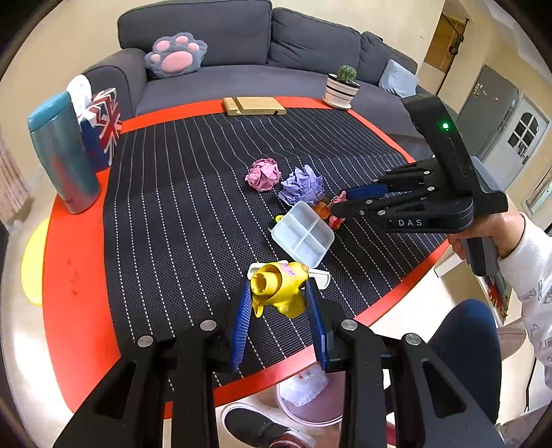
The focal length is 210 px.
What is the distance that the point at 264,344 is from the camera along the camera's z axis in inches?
6.39

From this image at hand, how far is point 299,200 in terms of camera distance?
0.753 feet

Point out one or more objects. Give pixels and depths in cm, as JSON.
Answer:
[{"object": "pink bin", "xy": [310, 399], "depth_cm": 46.2}]

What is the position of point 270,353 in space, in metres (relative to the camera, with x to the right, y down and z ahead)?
(-0.006, 0.101, 0.159)

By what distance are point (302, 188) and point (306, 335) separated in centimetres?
15.8

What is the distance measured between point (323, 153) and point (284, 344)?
0.979 feet

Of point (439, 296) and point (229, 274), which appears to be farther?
point (439, 296)

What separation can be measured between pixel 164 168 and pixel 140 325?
213mm

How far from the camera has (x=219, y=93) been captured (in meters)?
0.542

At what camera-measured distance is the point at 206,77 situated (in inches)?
25.21

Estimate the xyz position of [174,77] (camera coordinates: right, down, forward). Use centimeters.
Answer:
(-43.8, -65.7, 63.4)

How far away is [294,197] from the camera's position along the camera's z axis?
246mm

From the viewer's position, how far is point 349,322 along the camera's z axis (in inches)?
3.11

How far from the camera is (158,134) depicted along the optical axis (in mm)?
306

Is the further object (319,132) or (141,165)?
(319,132)

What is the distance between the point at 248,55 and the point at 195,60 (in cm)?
33.7

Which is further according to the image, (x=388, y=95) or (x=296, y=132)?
(x=388, y=95)

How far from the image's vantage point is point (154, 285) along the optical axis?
0.172m
